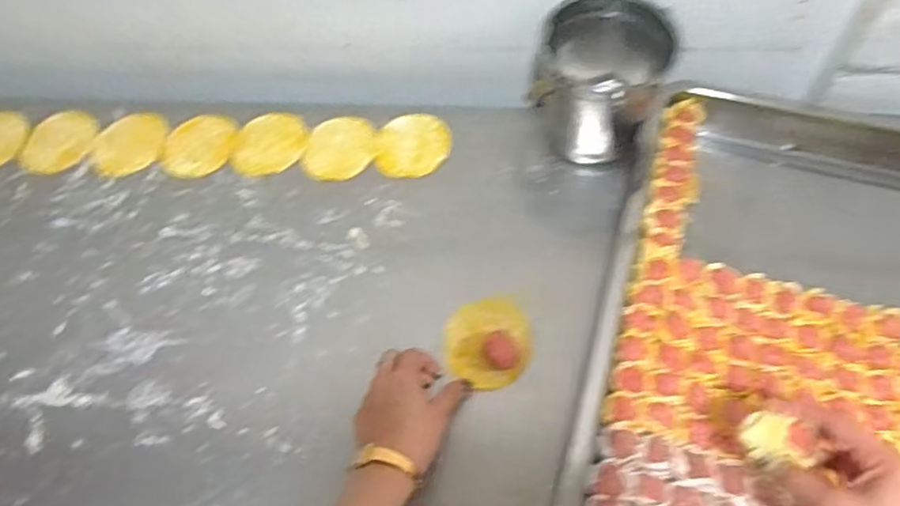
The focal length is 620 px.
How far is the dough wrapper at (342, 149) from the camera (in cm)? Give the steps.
Opposite edges: (304, 153), (375, 152)
Physical span ≈ 8.2 cm
Span in pixels = √((375 - 304)² + (153 - 152)²) = 71 px
Distance = focal length · physical span / span in pixels = 620 · 8.2 / 71 = 71.6 cm
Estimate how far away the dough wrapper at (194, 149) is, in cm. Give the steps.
Opposite edges: (164, 146), (232, 146)
Physical span ≈ 8.0 cm
Span in pixels = 232 - 164 = 68 px
Distance = focal length · physical span / span in pixels = 620 · 8.0 / 68 = 72.9 cm
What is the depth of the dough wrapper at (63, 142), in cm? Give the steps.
Opposite edges: (19, 162), (96, 118)
Physical span ≈ 10.5 cm
Span in pixels = √((96 - 19)² + (162 - 118)²) = 89 px
Distance = focal length · physical span / span in pixels = 620 · 10.5 / 89 = 73.1 cm
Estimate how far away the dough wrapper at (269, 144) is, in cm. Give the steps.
Opposite edges: (235, 143), (306, 143)
Physical span ≈ 8.2 cm
Span in pixels = 306 - 235 = 71 px
Distance = focal length · physical span / span in pixels = 620 · 8.2 / 71 = 71.6 cm
